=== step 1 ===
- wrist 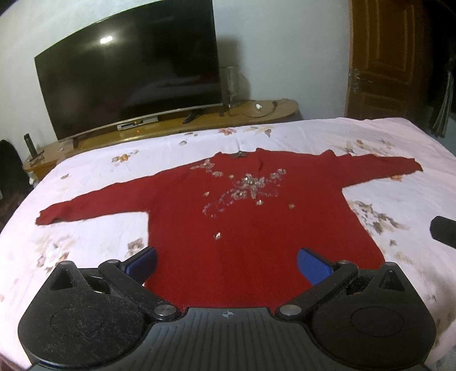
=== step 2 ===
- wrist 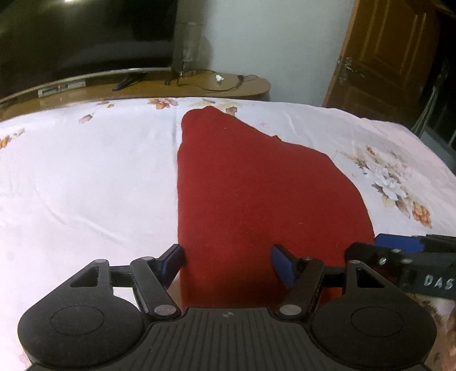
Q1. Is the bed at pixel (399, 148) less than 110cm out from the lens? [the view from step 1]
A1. yes

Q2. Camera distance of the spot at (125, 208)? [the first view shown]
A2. approx. 46.8cm

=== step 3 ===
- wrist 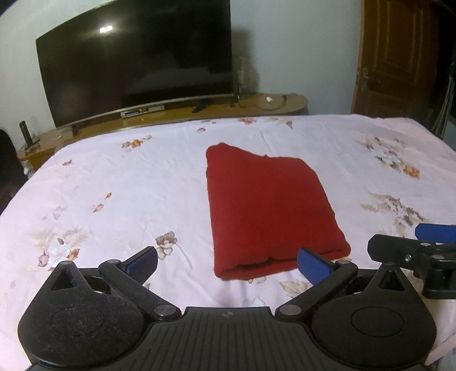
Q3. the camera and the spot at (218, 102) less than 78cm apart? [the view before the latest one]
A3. yes

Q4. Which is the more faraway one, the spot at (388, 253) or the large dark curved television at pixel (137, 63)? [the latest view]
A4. the large dark curved television at pixel (137, 63)

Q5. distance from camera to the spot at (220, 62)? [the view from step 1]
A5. approx. 119.1cm

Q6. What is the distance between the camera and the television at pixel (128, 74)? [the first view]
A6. approx. 95.9cm

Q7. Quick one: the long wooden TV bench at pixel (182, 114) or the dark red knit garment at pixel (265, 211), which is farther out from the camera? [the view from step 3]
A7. the long wooden TV bench

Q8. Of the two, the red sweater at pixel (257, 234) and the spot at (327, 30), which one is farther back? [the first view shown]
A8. the spot at (327, 30)

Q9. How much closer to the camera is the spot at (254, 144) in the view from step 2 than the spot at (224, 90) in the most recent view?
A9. 85.5cm

